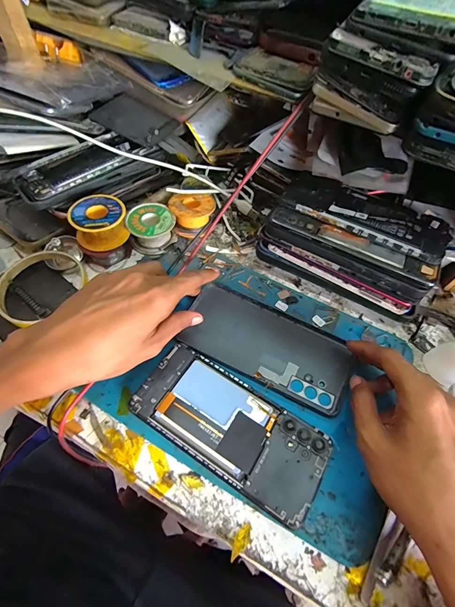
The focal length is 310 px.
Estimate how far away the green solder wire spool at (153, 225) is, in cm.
35.6
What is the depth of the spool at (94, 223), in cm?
32.4
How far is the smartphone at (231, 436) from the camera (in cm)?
25.5
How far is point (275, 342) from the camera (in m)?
0.29
